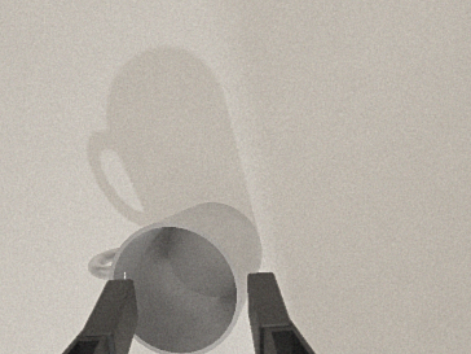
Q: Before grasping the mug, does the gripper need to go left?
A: yes
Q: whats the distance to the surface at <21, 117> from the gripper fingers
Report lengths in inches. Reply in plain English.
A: Around 12 inches to the surface at <21, 117>.
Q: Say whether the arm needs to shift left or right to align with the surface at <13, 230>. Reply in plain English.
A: It's left for the surface at <13, 230>.
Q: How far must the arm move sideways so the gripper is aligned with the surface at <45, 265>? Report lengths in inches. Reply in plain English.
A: Approximately 6 inches to the left.
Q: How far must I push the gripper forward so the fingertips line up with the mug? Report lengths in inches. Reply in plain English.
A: 7 inches ahead.
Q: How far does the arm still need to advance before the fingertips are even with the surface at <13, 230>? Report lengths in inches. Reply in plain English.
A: About 9 inches along the axis.
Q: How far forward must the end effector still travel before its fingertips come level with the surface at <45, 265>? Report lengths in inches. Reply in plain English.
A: 9 inches in the pointing direction.
